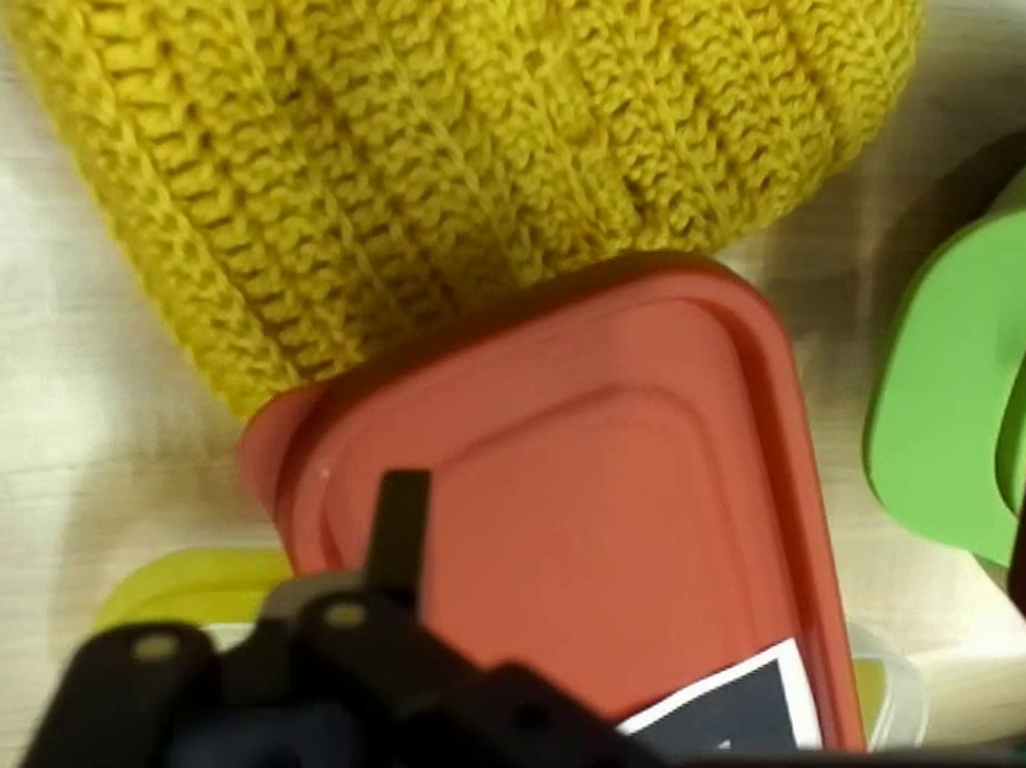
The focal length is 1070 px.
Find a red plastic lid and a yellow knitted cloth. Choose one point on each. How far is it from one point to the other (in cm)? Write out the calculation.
Red plastic lid: pixel (603, 419), depth ≈ 22.7 cm
Yellow knitted cloth: pixel (415, 88), depth ≈ 22.2 cm
Gap across the image ≈ 8.0 cm
Depth gap = 22.7 - 22.2 = 0.5 cm
Total distance = √(gap across the image² + depth gap²) = √(8.0² + 0.5²) = 8.0 cm
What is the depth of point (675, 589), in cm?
25.5
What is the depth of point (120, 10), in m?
0.196
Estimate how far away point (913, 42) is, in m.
0.282
